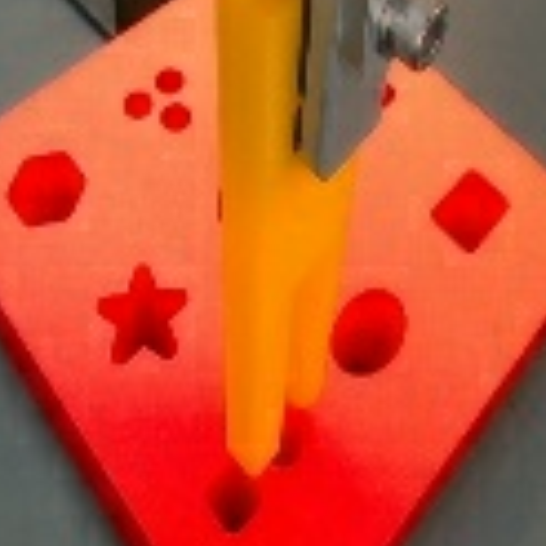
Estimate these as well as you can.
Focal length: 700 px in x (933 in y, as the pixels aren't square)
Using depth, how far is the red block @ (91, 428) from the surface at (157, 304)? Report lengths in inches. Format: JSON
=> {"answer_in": 2.1}
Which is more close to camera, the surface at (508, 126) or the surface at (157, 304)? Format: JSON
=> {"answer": "surface at (157, 304)"}
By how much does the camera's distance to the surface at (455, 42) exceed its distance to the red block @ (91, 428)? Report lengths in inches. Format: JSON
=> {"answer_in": 7.6}
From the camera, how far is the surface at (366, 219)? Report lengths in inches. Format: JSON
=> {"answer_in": 12.5}
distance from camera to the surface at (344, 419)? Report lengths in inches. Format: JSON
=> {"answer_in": 10.8}
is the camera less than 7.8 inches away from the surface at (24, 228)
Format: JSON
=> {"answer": false}
